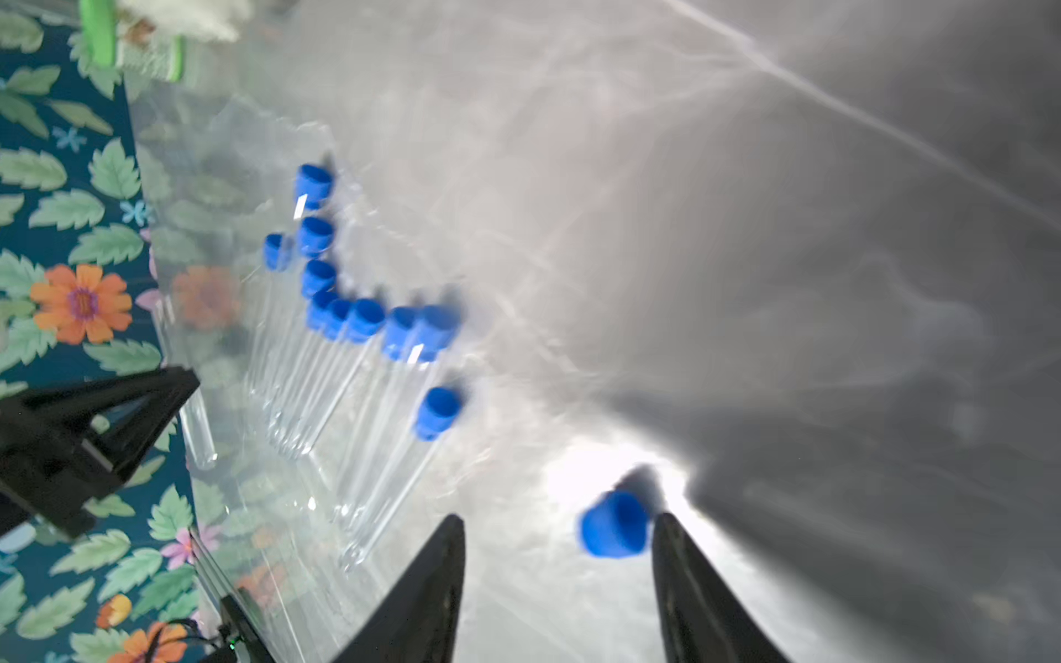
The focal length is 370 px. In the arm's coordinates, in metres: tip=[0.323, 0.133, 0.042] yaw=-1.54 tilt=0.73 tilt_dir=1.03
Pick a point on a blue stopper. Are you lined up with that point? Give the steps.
Blue stopper: at (613, 530)
Going straight down, the gripper lands at: (596, 495)
Error right in the image ≈ 0.009 m
Error up in the image ≈ -0.004 m
Image right, in the arm's axes = (cos(yaw), sin(yaw)) = (cos(-1.54), sin(-1.54)) = (0.031, -1.000)
Image up, in the arm's axes = (-sin(yaw), cos(yaw)) = (1.000, 0.031)
Move = error right × image right + error up × image up = 0.009 × (0.031, -1.000) + (-0.004) × (1.000, 0.031) = (-0.004, -0.009) m
Target = tip + move = (0.323, 0.133) + (-0.004, -0.009) = (0.319, 0.124) m
Length of the move = √((-0.004)² + (-0.009)²) = 0.010 m
Lined up (within 0.02 m)? 0.010 < 0.02, so yes
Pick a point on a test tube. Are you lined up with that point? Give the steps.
Test tube: at (381, 507)
Going straight down, the gripper lands at: (596, 495)
Error right in the image ≈ -0.143 m
Error up in the image ≈ -0.059 m
Image right, in the arm's axes = (cos(yaw), sin(yaw)) = (cos(-1.54), sin(-1.54)) = (0.031, -1.000)
Image up, in the arm's axes = (-sin(yaw), cos(yaw)) = (1.000, 0.031)
Move = error right × image right + error up × image up = -0.143 × (0.031, -1.000) + (-0.059) × (1.000, 0.031) = (-0.063, 0.141) m
Target = tip + move = (0.323, 0.133) + (-0.063, 0.141) = (0.260, 0.274) m
Length of the move = √((-0.063)² + 0.141²) = 0.154 m
Lined up (within 0.02 m)? 0.154 ≥ 0.02, so no
